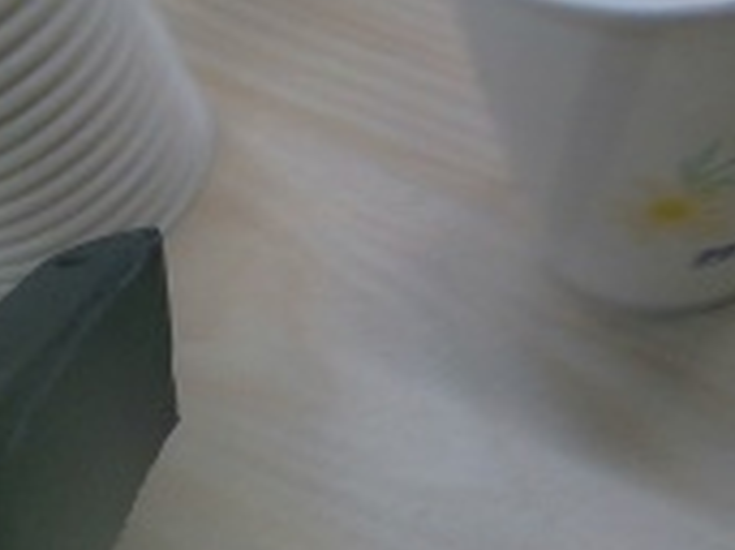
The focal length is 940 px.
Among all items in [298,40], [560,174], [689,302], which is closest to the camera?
[560,174]

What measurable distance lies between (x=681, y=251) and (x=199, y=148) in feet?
0.358

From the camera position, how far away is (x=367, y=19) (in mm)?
230

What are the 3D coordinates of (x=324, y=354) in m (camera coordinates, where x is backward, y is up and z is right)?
(-0.179, -0.015, -0.008)

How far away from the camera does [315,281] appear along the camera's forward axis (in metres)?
0.189

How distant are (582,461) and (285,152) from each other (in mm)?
97

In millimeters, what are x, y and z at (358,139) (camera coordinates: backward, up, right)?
(-208, 30, -2)

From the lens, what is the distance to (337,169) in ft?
0.672

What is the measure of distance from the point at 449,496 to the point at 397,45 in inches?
4.42

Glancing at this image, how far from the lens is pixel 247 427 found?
0.175m

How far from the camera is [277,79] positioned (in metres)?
0.224

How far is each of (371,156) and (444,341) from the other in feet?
0.164

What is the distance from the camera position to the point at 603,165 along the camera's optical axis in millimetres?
134

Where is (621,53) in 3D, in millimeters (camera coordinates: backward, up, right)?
(-113, 27, 32)

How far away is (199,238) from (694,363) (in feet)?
0.342

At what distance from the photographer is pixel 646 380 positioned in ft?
0.531

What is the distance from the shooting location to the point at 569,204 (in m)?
0.149

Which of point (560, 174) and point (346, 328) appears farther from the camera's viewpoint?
point (346, 328)

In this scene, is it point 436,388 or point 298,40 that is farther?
point 298,40

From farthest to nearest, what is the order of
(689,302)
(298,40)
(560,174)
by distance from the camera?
(298,40), (689,302), (560,174)

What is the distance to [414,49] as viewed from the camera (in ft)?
0.722

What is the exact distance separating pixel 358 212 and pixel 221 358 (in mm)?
41

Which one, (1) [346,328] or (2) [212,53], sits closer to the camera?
(1) [346,328]
